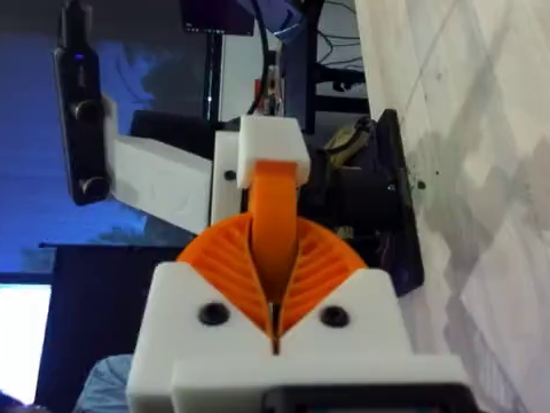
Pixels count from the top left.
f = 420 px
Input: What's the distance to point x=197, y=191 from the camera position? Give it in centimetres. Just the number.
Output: 29.8
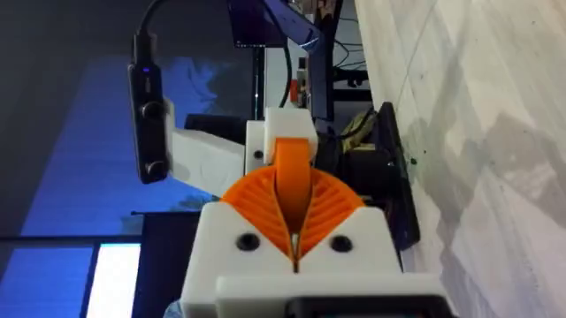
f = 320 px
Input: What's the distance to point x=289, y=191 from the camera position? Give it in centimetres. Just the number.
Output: 17.0
